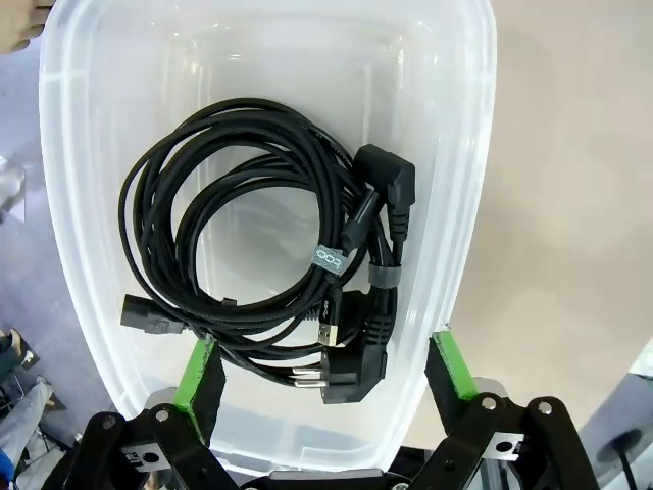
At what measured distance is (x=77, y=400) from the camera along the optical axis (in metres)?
2.060

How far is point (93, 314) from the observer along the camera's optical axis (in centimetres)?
20.6

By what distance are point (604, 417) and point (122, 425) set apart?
2.802m

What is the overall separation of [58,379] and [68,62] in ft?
8.906

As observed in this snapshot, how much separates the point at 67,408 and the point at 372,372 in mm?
2988

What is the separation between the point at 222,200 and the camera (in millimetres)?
227

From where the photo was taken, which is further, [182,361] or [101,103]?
[182,361]

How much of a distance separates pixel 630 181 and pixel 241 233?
325 millimetres

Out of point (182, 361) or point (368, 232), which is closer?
point (368, 232)

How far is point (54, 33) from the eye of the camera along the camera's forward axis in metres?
0.121

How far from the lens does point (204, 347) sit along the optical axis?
0.424ft

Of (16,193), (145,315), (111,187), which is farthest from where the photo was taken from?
(16,193)

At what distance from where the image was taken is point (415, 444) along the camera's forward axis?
1.276 feet

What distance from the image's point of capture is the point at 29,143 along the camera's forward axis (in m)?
1.247

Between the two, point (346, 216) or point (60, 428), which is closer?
point (346, 216)

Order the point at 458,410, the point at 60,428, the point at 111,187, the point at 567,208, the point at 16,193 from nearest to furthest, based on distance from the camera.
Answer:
the point at 458,410 < the point at 111,187 < the point at 567,208 < the point at 16,193 < the point at 60,428

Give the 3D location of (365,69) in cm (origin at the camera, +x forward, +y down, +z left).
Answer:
(21.8, -11.7, -2.6)

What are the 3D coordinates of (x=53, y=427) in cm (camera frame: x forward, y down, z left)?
(237.0, 155.0, 240.0)

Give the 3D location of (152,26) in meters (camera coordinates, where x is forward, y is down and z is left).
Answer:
(0.180, -0.138, 0.106)

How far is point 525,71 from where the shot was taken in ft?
0.686

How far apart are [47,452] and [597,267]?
12.909 feet

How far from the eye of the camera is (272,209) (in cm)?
27.0

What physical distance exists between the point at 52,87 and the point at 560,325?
0.420m
